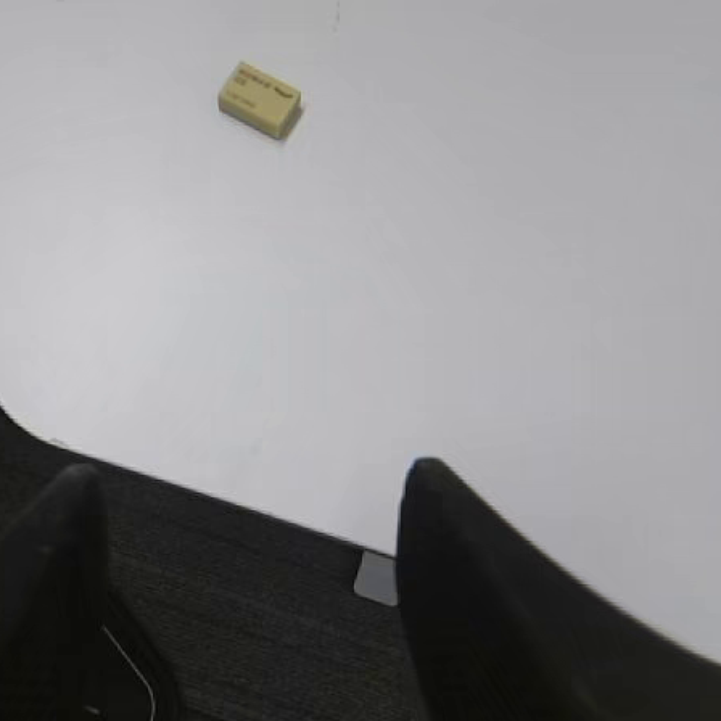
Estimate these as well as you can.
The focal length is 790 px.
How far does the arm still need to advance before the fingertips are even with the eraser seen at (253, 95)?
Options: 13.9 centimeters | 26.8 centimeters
26.8 centimeters

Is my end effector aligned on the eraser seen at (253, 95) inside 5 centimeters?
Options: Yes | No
Yes

